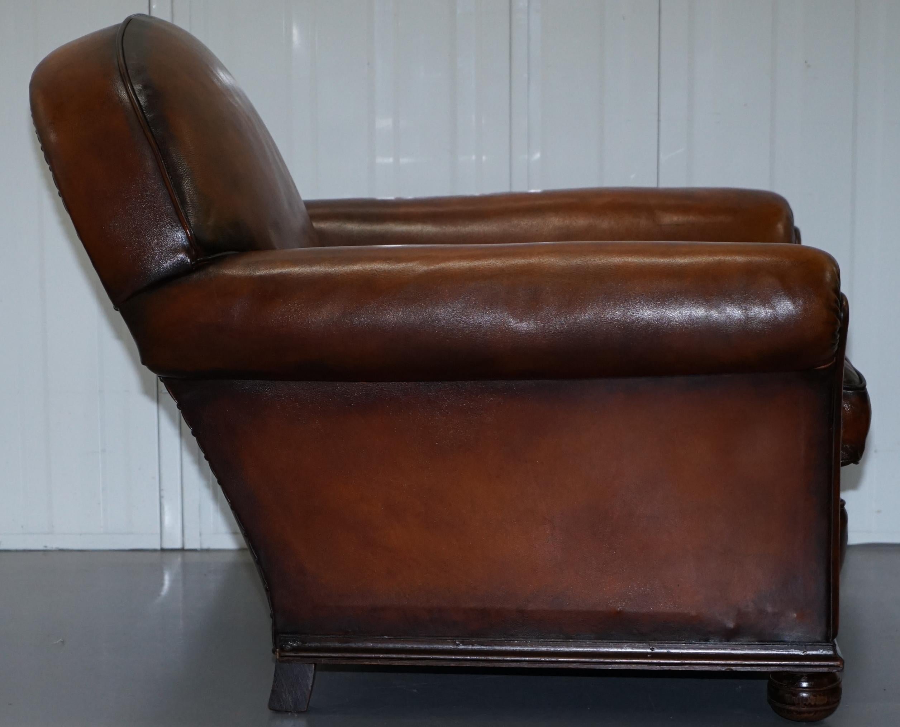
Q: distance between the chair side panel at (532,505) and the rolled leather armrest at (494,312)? 25 cm
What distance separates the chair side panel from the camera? 156 cm
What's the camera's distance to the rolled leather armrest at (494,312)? 145 cm
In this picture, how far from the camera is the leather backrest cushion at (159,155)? 151 cm
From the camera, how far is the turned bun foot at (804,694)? 159 cm
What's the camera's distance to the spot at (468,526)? 157 cm
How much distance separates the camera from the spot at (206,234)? 152 cm
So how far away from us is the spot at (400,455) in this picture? 157 cm
